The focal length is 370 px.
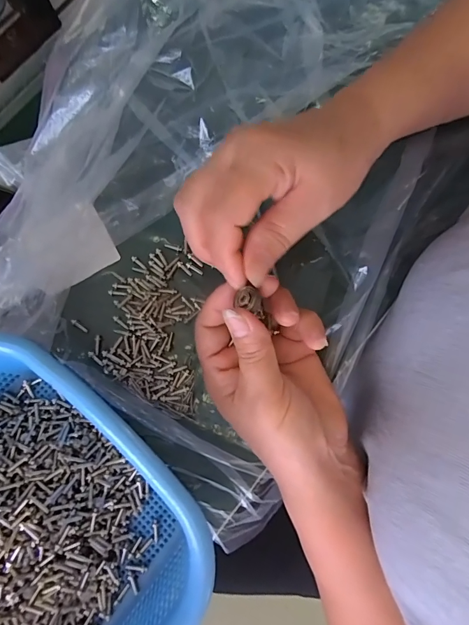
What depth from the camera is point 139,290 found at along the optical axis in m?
0.29

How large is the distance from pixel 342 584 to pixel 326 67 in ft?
1.19

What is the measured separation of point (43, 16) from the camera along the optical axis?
282 millimetres

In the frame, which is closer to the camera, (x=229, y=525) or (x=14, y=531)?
(x=14, y=531)

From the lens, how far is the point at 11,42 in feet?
0.93

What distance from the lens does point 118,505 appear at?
10.13 inches

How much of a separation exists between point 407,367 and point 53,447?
0.24 metres

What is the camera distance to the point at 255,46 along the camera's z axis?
313mm

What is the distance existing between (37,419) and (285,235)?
21.5cm

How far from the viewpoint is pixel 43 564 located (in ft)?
0.76

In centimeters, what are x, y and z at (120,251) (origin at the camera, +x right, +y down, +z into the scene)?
(-9.3, -5.0, 29.4)

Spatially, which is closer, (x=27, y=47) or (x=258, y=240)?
(x=258, y=240)

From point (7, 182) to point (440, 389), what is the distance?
344 mm

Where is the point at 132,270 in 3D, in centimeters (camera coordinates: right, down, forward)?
(-8.3, -3.5, 29.4)

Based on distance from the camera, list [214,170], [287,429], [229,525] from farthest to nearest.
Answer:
[229,525] > [287,429] > [214,170]

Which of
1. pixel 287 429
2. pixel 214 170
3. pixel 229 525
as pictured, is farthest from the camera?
pixel 229 525

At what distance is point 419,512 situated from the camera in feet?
0.66

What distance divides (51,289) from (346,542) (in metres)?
0.27

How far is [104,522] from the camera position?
0.25 m

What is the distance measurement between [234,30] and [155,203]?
16.6 centimetres

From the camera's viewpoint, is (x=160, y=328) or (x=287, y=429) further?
(x=160, y=328)

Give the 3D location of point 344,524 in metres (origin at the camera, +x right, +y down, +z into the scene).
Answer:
(0.067, 0.131, 0.244)

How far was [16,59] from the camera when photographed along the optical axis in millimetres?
291
